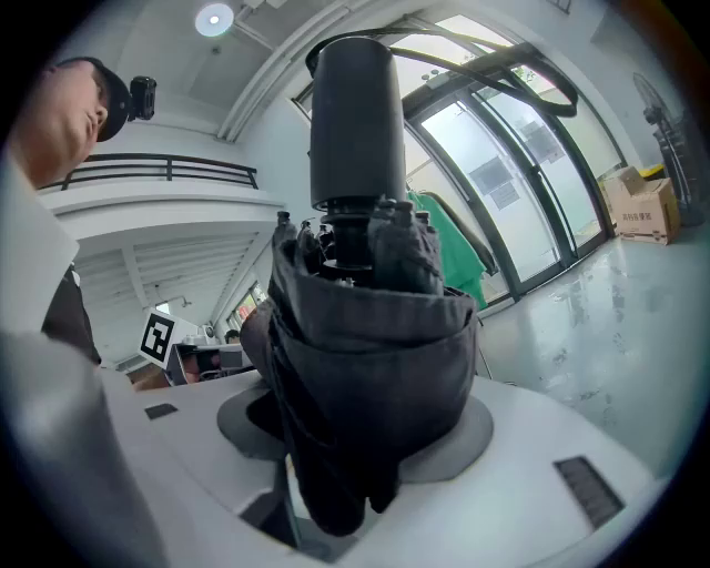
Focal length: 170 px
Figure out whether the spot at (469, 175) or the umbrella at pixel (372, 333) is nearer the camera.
the umbrella at pixel (372, 333)
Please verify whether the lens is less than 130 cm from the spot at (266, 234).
no
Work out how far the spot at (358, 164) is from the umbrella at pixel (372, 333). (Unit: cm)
approx. 7 cm
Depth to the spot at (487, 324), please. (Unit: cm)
approx. 152 cm
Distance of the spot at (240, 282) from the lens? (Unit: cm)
approx. 328 cm
